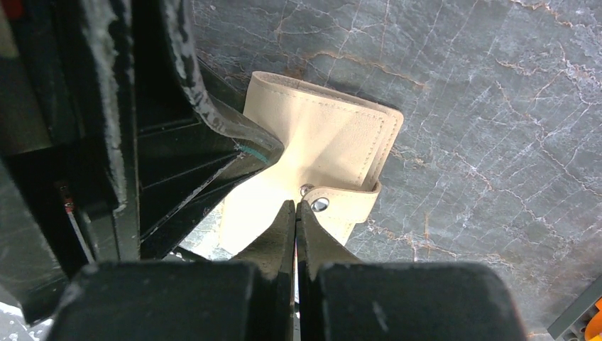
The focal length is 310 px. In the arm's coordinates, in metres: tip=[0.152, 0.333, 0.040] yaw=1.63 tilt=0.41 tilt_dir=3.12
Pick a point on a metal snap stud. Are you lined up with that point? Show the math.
Metal snap stud: at (320, 204)
Spot straight below the gripper: (295, 188)
Gap right in the image ~ 0.013 m
Gap up in the image ~ -0.006 m
Image right, in the arm's axes = (cos(yaw), sin(yaw)) = (cos(1.63), sin(1.63)) = (-0.059, 0.998)
Image up, in the arm's axes = (-sin(yaw), cos(yaw)) = (-0.998, -0.059)
Move = gap right * image right + gap up * image up = 0.013 * (-0.059, 0.998) + (-0.006) * (-0.998, -0.059) = (0.005, 0.013) m
Target = tip + move = (0.152, 0.333) + (0.005, 0.013) = (0.157, 0.346) m
Distance to move = sqrt(0.005**2 + 0.013**2) = 0.014 m
Lined up (within 0.02 m)? 0.014 < 0.02, so yes
